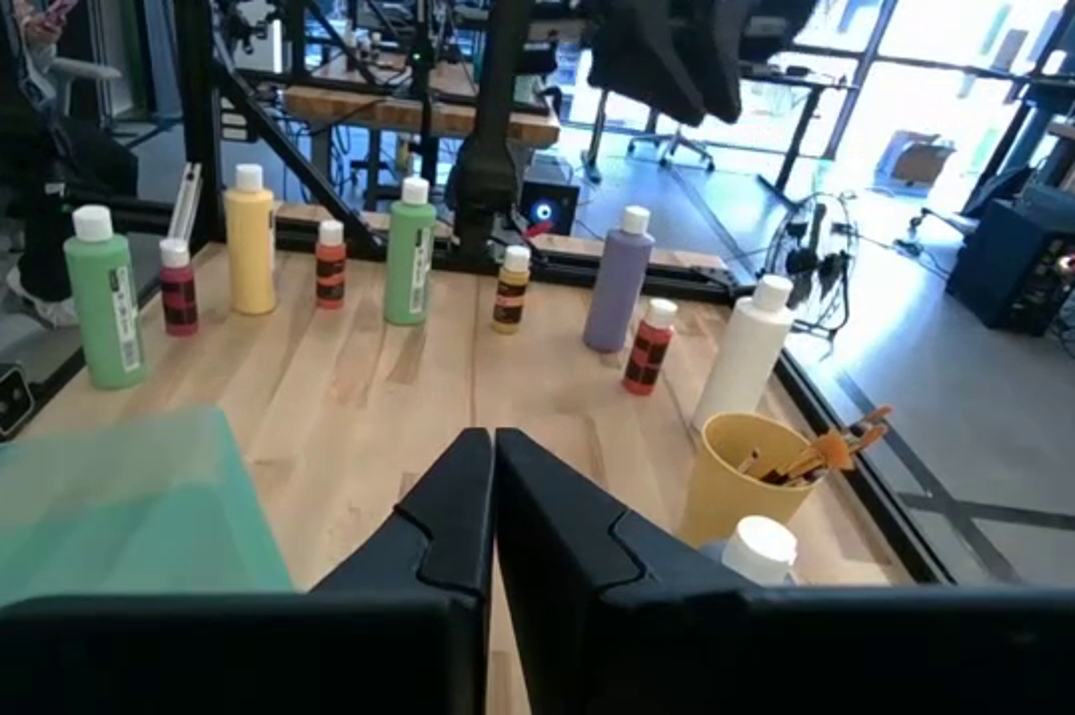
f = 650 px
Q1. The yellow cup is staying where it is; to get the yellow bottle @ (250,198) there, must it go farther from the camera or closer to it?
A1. closer

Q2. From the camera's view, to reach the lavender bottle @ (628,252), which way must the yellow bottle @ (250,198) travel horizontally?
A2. right

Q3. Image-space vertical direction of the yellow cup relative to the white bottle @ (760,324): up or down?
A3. down

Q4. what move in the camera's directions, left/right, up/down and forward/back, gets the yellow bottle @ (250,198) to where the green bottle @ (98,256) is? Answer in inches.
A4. 3.4 inches to the left, then 3.1 inches down, then 5.2 inches back

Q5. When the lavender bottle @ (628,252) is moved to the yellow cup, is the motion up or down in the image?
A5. down

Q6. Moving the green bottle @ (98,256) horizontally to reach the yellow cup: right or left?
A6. right

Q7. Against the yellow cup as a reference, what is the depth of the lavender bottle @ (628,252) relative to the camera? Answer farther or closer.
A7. farther

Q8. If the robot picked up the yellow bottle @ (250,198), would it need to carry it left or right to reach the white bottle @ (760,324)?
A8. right

